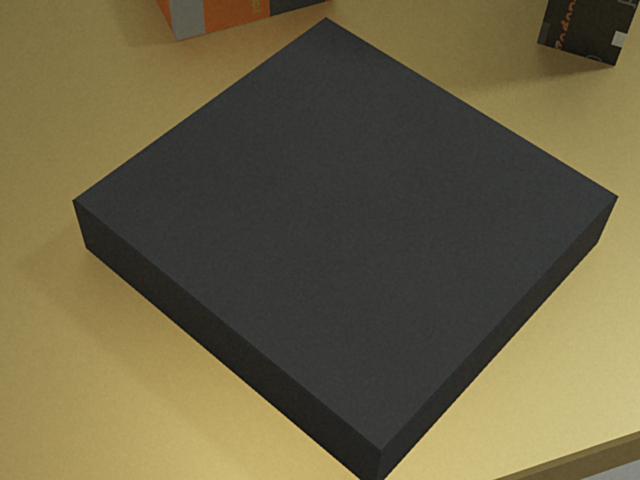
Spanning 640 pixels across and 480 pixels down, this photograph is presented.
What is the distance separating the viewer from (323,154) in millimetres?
382

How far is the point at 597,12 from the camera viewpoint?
17.55 inches

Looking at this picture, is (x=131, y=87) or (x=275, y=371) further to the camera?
(x=131, y=87)

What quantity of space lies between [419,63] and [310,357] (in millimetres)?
194

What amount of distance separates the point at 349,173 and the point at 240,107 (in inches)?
2.25

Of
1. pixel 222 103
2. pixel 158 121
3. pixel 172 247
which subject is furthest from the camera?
pixel 158 121

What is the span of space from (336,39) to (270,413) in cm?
17.2

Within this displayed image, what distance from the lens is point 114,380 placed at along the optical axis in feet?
1.165

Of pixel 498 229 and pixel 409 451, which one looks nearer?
pixel 409 451

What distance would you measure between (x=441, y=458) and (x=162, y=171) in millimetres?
153

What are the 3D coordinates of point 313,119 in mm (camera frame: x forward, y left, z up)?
(393, 3, 50)

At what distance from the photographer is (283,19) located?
0.479 metres

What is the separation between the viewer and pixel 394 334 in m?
0.332

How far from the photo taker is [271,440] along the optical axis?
343 millimetres

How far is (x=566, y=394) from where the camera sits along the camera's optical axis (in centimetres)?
35.7

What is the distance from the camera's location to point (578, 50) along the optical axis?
466 mm

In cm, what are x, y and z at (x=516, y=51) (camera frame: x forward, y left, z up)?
(47.0, -9.8, 9.4)
